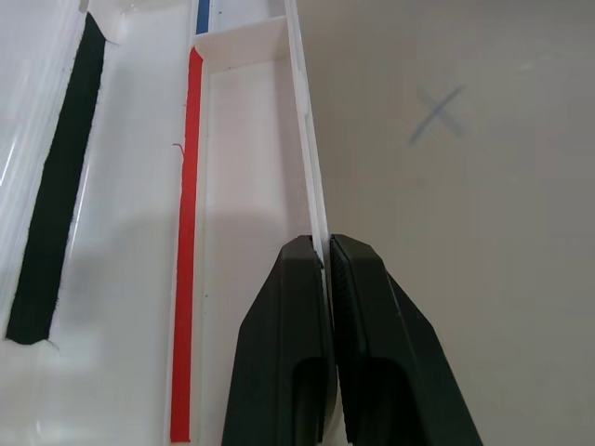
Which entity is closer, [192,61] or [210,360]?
[210,360]

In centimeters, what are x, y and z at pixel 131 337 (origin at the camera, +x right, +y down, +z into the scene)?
(-4.8, 3.3, 10.6)

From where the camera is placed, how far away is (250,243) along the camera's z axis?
0.373 ft

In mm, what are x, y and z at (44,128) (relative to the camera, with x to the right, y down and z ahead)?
(-83, -32, 120)

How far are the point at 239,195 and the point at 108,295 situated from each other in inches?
2.01

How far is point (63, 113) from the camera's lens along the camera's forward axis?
12.8cm

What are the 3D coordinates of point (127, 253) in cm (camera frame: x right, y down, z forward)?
(-5.4, 0.9, 11.8)

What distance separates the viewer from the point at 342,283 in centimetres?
7.4

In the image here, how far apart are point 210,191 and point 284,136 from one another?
0.032 metres

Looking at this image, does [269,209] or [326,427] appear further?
[269,209]

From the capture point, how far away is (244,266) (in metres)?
0.111

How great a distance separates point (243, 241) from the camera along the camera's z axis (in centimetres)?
11.5

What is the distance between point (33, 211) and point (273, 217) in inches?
2.90

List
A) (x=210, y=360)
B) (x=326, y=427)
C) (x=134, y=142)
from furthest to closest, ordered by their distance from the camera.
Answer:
(x=134, y=142) > (x=210, y=360) > (x=326, y=427)

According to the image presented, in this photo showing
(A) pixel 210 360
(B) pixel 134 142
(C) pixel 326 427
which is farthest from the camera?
(B) pixel 134 142

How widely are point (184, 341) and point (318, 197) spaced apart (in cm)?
5.5

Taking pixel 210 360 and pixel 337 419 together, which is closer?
pixel 337 419

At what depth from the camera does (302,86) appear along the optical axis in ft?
0.406

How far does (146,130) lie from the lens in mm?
138

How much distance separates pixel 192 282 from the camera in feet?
0.361

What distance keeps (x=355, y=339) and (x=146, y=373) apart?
0.068 meters

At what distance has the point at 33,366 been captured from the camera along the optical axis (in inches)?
4.15
